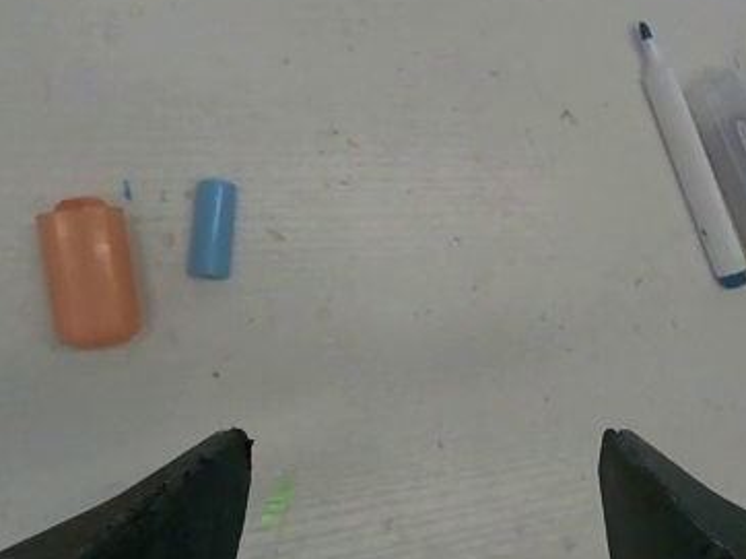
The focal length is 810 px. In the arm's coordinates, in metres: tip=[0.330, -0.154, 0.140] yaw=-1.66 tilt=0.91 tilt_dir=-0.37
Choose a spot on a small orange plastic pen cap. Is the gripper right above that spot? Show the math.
Small orange plastic pen cap: pixel (81, 236)
Where the gripper would land: (310, 384)
Offset right in the picture ≈ -0.069 m
Offset up in the picture ≈ 0.045 m
Picture right, in the arm's axes = (cos(yaw), sin(yaw)) = (cos(-1.66), sin(-1.66)) = (-0.089, -0.996)
Picture up, in the arm's axes = (-sin(yaw), cos(yaw)) = (0.996, -0.089)
Move = offset right × picture right + offset up × picture up = -0.069 × (-0.089, -0.996) + 0.045 × (0.996, -0.089) = (0.051, 0.065) m
Target = tip + move = (0.330, -0.154) + (0.051, 0.065) = (0.381, -0.089) m
Distance to move = √(0.051² + 0.065²) = 0.083 m
Lined up (within 0.02 m)? 0.083 ≥ 0.02, so no
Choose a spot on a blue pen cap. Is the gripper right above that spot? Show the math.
Blue pen cap: pixel (215, 194)
Where the gripper would land: (310, 384)
Offset right in the picture ≈ -0.032 m
Offset up in the picture ≈ 0.060 m
Picture right, in the arm's axes = (cos(yaw), sin(yaw)) = (cos(-1.66), sin(-1.66)) = (-0.089, -0.996)
Picture up, in the arm's axes = (-sin(yaw), cos(yaw)) = (0.996, -0.089)
Move = offset right × picture right + offset up × picture up = -0.032 × (-0.089, -0.996) + 0.060 × (0.996, -0.089) = (0.063, 0.027) m
Target = tip + move = (0.330, -0.154) + (0.063, 0.027) = (0.393, -0.127) m
Distance to move = √(0.063² + 0.027²) = 0.069 m
Lined up (within 0.02 m)? 0.069 ≥ 0.02, so no
